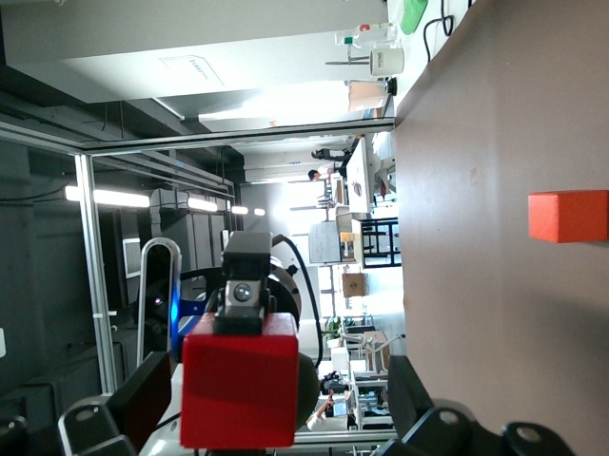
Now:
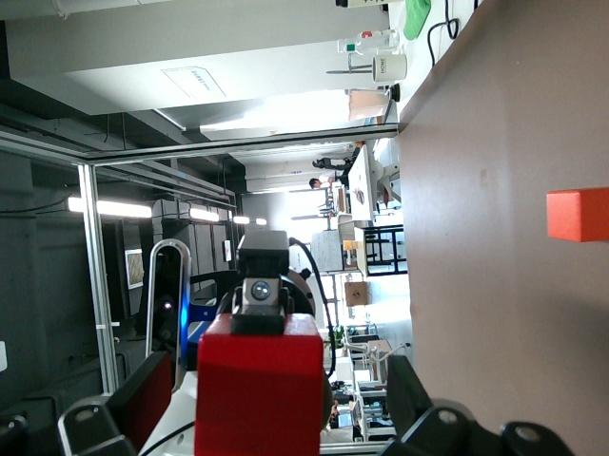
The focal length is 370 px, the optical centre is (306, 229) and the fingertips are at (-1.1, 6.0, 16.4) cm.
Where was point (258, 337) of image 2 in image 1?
[238, 337]
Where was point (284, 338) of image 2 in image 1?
[263, 338]
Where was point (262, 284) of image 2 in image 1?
[244, 286]
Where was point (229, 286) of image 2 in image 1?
[217, 284]
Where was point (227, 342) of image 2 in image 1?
[210, 342]
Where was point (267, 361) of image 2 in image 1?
[243, 358]
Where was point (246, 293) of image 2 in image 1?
[229, 294]
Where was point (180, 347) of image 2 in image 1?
[170, 340]
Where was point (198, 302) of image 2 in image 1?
[191, 294]
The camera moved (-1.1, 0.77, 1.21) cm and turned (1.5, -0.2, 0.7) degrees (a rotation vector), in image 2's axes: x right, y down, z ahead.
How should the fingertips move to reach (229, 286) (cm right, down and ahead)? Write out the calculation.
Same point in image 1: (217, 284)
Lens distortion: small
Without the rotation = (217, 284) rotated by (-1.5, 0.2, -0.7) degrees = (219, 295)
Disparity in x = 219 - 229 = -10 px
Pixels from centre = 219 - 306 = -87 px
Depth = (focal length * move right - pixels from centre * move ahead) / disparity = (370 * (-1.1) - (-87) * 1.21) / (-10) = (-407 - (-105.27)) / (-10) = -301.73 / (-10) = 30.2 cm
Right of the camera = (x - centre x) * depth / focal length = (229 - 306) * 30.2 / 370 = -6.3 cm
Down from the camera = (y - centre y) * depth / focal length = (286 - 229) * 30.2 / 370 = 4.7 cm
Offset = (right, down, depth) - fingertips = (-6.3, 4.7, 30.2) - (-1.1, 6.0, 16.4) = (-5.2, -1.3, 13.8) cm
Between the fingers? no
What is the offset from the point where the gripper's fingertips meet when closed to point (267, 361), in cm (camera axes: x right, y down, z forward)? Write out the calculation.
Same point in image 1: (243, 358)
Lens distortion: small
Without the rotation = (243, 358) rotated by (-1.5, 0.2, -0.7) degrees = (245, 370)
Disparity in x = 245 - 267 = -22 px
Pixels from centre = 245 - 306 = -61 px
Depth = (focal length * move right - pixels from centre * move ahead) / disparity = (370 * (-1.1) - (-61) * 1.21) / (-22) = (-407 - (-73.81)) / (-22) = -333.19 / (-22) = 15.1 cm
Right of the camera = (x - centre x) * depth / focal length = (267 - 306) * 15.1 / 370 = -1.6 cm
Down from the camera = (y - centre y) * depth / focal length = (361 - 229) * 15.1 / 370 = 5.4 cm
Offset = (right, down, depth) - fingertips = (-1.6, 5.4, 15.1) - (-1.1, 6.0, 16.4) = (-0.5, -0.6, -1.3) cm
Between the fingers? yes
